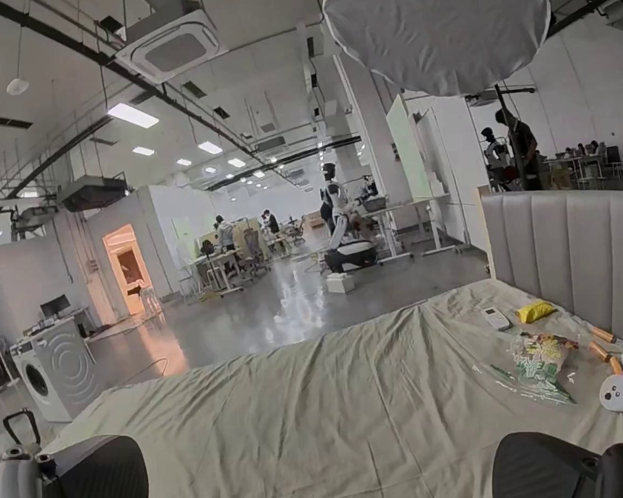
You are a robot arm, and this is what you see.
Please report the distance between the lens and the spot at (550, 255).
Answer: Around 0.72 m.
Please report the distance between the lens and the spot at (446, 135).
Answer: Around 3.04 m.
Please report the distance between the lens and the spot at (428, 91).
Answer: Around 1.16 m.
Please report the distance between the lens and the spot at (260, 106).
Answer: Around 7.83 m.
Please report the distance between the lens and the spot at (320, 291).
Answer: Around 3.85 m.
